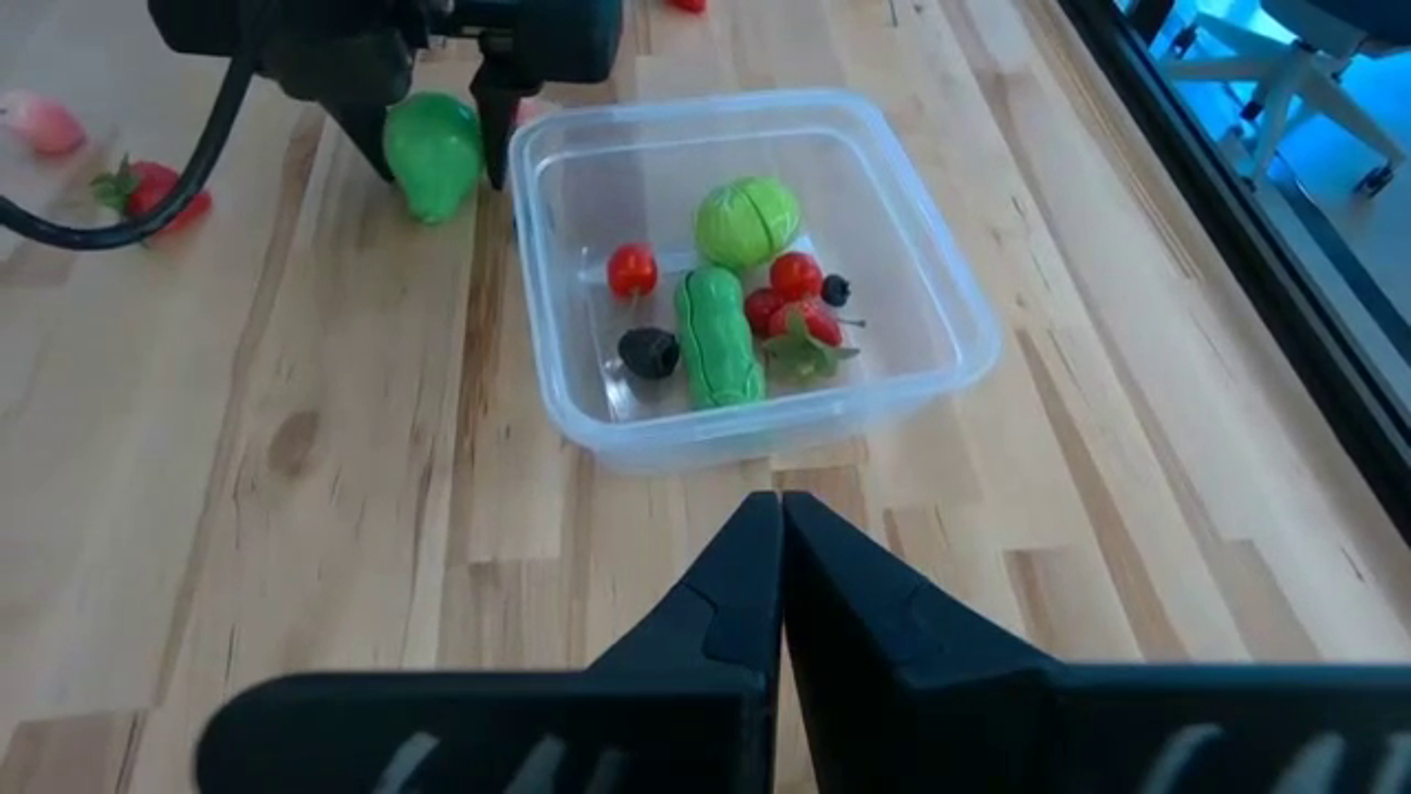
Input: If a laser pointer held at the pale green ball at (746, 217) put its dot on the pale pink fruit at (36, 117), in which direction across the image was it shining, left or right?
Output: Left.
Input: From the camera's view, which of left or right makes the statement 'the dark berry at (649, 349) lies to the ___ of the pale pink fruit at (36, 117)' untrue?
Output: Left.
